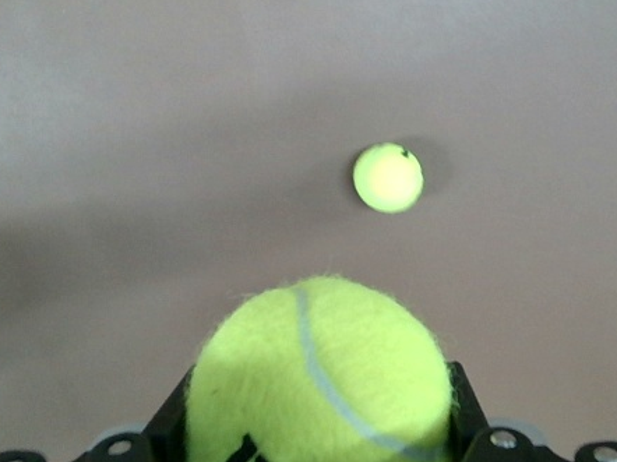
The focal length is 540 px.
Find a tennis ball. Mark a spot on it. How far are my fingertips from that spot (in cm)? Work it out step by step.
Where the fingertips would meet: pixel (326, 383), depth ≈ 16.4 cm
Tennis ball: pixel (320, 394), depth ≈ 10.7 cm
Forward = object depth − fingertip depth = 10.7 − 16.4 = -5.7 cm
Right of the fingertips ≈ 0.3 cm
Down from the fingertips ≈ -1.8 cm
Total distance = √(forward² + right² + down²) = √((-5.7)² + 0.3² + (-1.8)²) = 6.0 cm
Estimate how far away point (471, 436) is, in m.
0.117
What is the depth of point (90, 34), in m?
0.536
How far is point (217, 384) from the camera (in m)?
0.114
